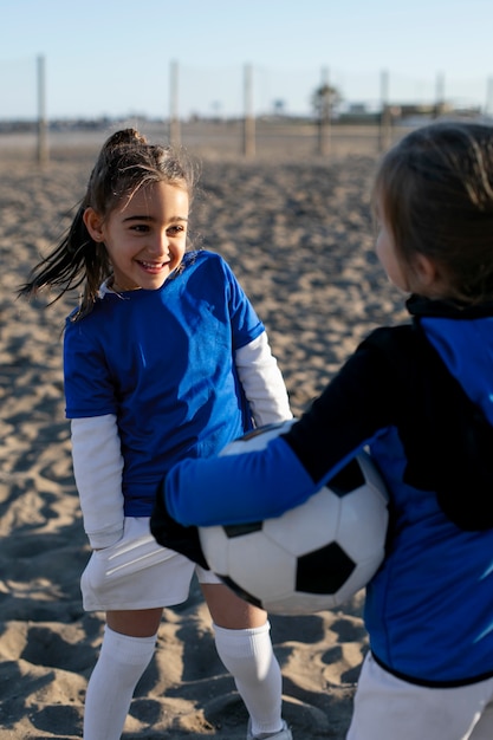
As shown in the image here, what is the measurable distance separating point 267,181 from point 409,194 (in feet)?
48.9

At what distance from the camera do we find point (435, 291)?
1621mm

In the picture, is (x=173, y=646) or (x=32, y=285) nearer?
(x=32, y=285)

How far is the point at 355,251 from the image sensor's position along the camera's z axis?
10648 mm

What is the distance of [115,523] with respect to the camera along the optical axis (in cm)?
238

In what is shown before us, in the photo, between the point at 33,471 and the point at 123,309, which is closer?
the point at 123,309

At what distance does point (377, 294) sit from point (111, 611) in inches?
258

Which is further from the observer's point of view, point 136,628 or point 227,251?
point 227,251

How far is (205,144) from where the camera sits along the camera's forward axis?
93.4ft

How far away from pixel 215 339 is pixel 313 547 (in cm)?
89

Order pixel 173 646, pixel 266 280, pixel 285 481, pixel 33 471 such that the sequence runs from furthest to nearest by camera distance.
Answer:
pixel 266 280 > pixel 33 471 > pixel 173 646 > pixel 285 481

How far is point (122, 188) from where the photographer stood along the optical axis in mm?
2355

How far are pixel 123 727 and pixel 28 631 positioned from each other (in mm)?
838

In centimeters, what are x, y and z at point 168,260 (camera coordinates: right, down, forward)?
(-20, -28, 239)

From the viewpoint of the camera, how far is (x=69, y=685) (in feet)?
10.1

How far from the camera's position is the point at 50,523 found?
436 cm

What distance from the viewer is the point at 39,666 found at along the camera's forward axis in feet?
10.6

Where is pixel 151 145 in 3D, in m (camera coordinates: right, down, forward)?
(-0.25, -0.59, 2.48)

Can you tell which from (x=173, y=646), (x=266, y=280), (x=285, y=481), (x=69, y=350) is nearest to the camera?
(x=285, y=481)

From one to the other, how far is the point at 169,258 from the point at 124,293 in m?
0.14

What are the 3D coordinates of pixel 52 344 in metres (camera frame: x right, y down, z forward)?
(-1.45, -0.19, 7.11)

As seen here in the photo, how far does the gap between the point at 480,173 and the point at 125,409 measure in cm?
117

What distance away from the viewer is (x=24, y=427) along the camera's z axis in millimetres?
5539
